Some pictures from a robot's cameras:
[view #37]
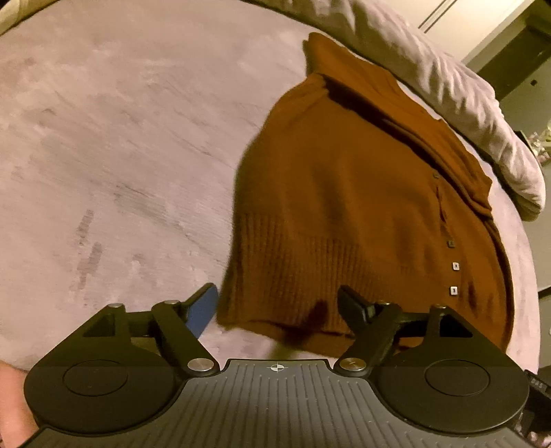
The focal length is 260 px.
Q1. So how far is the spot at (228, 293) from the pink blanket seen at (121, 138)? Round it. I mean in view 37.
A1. 5 inches

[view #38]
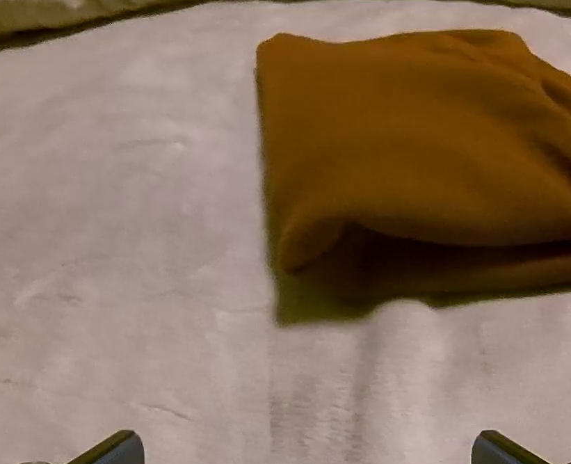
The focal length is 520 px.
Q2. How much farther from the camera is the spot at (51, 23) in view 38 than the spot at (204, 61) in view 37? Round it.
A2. 12 inches

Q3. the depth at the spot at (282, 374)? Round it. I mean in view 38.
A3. 9 inches

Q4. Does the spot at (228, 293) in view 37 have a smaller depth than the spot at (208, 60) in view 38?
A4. Yep

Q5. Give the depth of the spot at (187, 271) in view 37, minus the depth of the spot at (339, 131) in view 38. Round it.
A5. -5 inches

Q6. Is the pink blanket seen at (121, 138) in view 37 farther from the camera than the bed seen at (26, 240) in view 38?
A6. Nope

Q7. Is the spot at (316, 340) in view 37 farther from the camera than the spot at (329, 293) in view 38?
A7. Nope

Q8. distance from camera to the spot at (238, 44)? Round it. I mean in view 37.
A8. 11 inches

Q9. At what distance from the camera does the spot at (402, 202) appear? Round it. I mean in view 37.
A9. 9 inches

